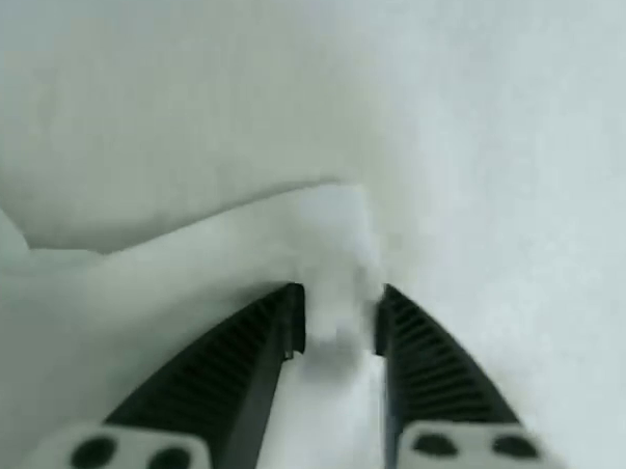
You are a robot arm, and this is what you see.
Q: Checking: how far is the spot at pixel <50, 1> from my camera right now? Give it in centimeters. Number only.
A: 11.2
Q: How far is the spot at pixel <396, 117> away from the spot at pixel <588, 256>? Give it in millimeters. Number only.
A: 67
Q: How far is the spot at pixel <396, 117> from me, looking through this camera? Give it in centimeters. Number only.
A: 12.0
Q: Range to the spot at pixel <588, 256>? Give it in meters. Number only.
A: 0.129
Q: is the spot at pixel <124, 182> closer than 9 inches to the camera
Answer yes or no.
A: Yes.
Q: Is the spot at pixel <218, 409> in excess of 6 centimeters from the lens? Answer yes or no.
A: Yes.
